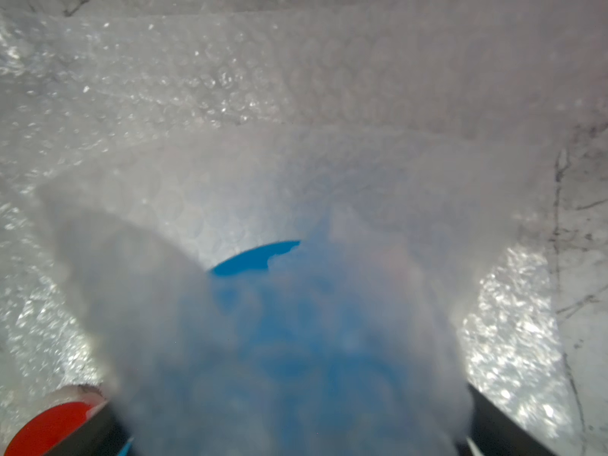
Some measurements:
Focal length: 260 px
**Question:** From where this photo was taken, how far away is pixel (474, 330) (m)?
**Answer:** Around 0.138 m

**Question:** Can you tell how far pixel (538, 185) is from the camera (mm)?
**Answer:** Around 112 mm

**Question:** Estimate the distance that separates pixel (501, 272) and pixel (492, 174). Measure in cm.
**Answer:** Around 4.5 cm

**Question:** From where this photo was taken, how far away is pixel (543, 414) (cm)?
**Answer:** Around 14.0 cm

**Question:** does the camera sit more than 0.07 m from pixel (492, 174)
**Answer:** Yep

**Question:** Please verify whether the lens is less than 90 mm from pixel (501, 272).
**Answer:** Nope

